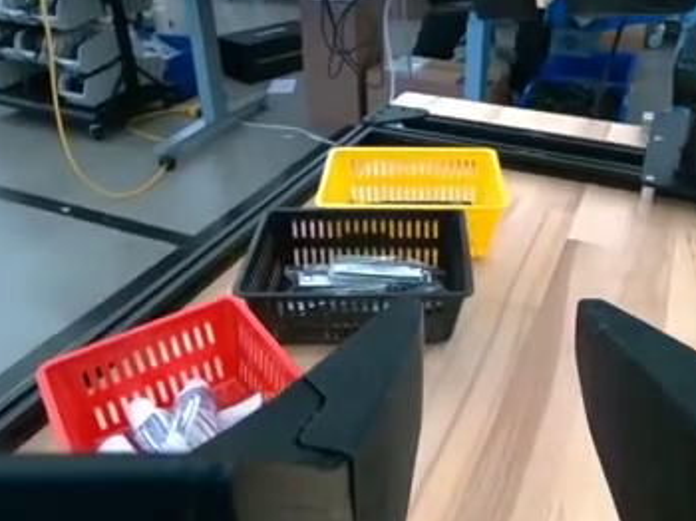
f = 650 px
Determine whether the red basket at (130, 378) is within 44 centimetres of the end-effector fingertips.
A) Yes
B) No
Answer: A
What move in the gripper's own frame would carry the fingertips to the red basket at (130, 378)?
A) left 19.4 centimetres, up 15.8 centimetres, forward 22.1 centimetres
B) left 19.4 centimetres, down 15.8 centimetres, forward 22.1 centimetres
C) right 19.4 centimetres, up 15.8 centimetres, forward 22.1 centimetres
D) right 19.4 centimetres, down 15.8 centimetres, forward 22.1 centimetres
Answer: B
